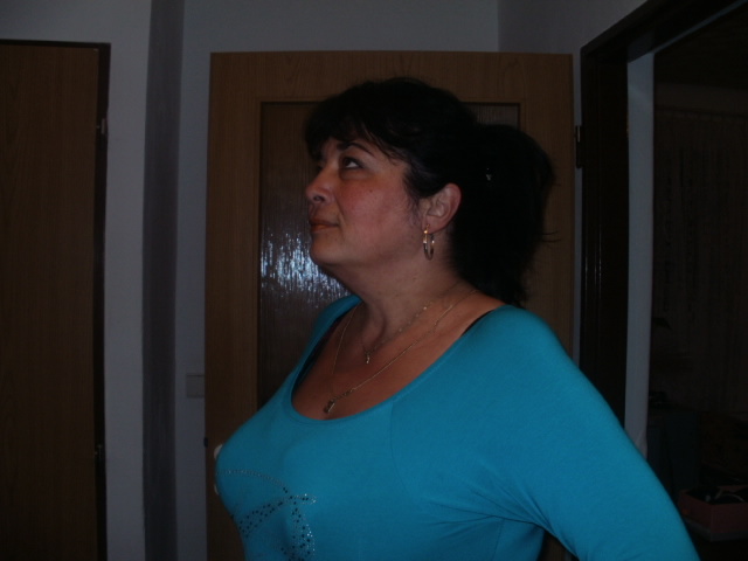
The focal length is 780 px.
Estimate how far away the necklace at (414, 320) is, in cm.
94.0
